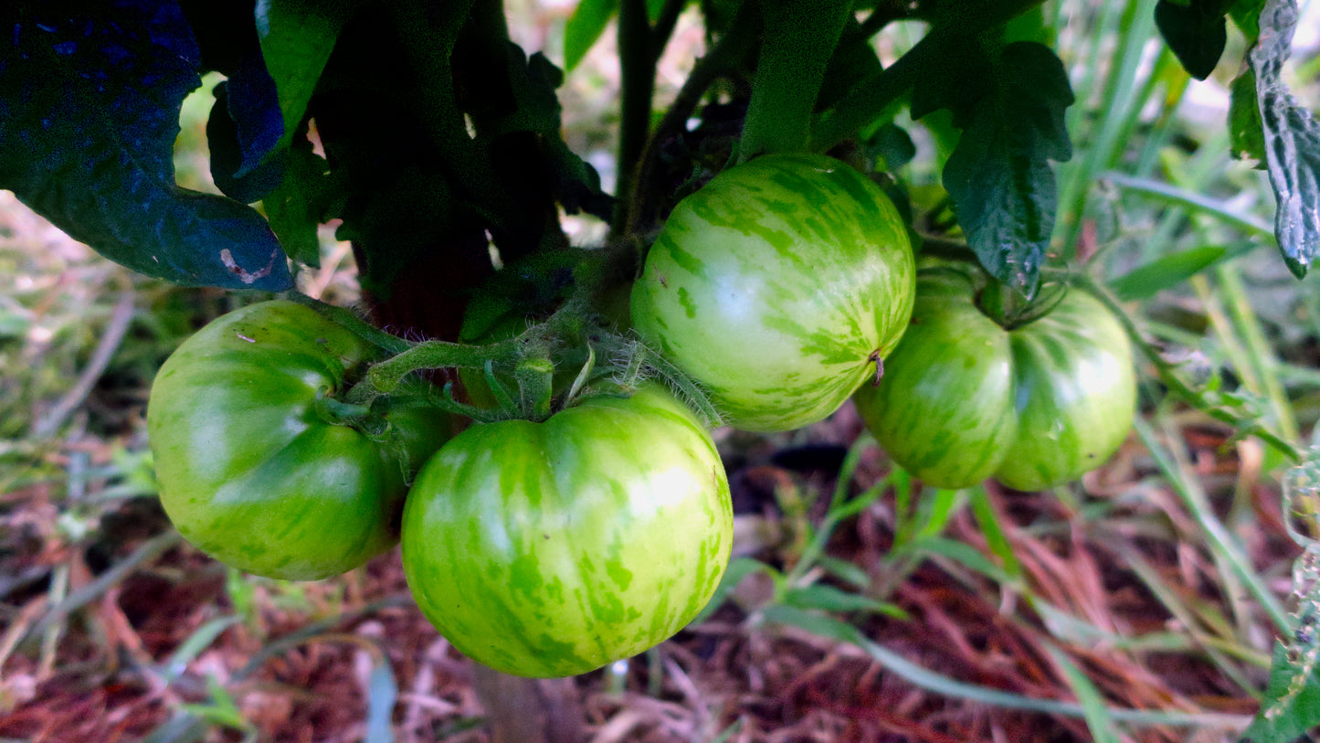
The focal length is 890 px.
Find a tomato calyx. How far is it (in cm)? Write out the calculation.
Location: (1018, 303)
Endpoints: (977, 306), (1067, 294)
Span in pixels = √((1067 - 977)² + (306 - 294)²) = 91 px
Real span ≈ 2.7 cm
Depth = focal length · real span / span in pixels = 890 · 2.7 / 91 = 26.4 cm
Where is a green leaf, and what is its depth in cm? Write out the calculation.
Location: (1013, 163)
Endpoints: (999, 279), (1029, 41)
Span in pixels = √((1029 - 999)² + (279 - 41)²) = 240 px
Real span ≈ 5.7 cm
Depth = focal length · real span / span in pixels = 890 · 5.7 / 240 = 21.1 cm
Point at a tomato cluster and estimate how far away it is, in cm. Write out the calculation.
Location: (637, 451)
Endpoints: (168, 511), (1112, 326)
Span in pixels = √((1112 - 168)² + (511 - 326)²) = 962 px
Real span ≈ 21.3 cm
Depth = focal length · real span / span in pixels = 890 · 21.3 / 962 = 19.7 cm
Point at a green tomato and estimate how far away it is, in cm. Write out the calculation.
Location: (569, 535)
Endpoints: (411, 588), (725, 479)
Span in pixels = √((725 - 411)² + (588 - 479)²) = 332 px
Real span ≈ 6.9 cm
Depth = focal length · real span / span in pixels = 890 · 6.9 / 332 = 18.5 cm
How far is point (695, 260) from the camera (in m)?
0.20
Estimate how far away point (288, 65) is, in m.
0.16
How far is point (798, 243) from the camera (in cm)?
19.3
